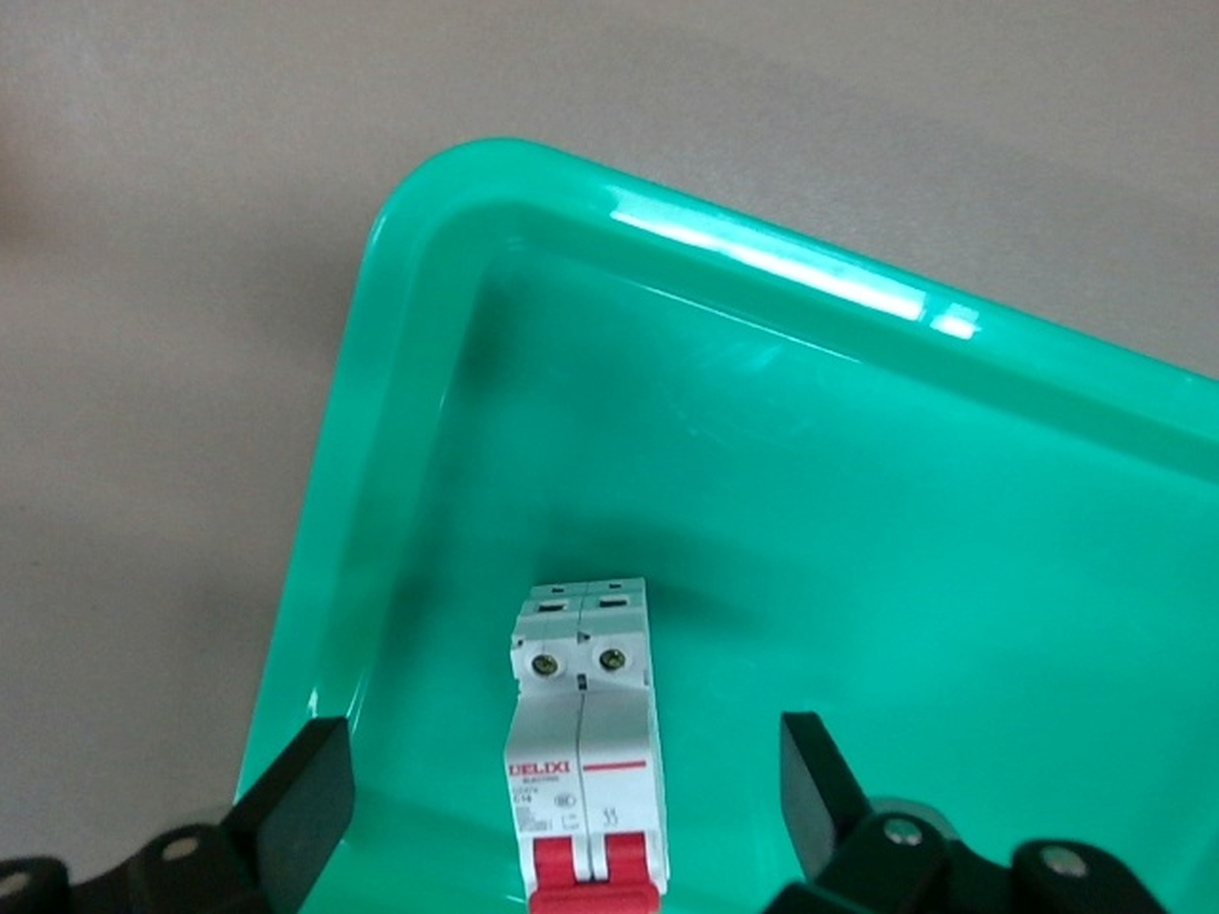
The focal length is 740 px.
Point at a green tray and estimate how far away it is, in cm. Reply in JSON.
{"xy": [911, 513], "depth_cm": 22.2}
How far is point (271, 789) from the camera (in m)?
0.12
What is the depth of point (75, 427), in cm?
22.6
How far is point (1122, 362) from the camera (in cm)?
18.0
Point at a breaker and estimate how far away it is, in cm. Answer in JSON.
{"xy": [581, 756], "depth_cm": 17.1}
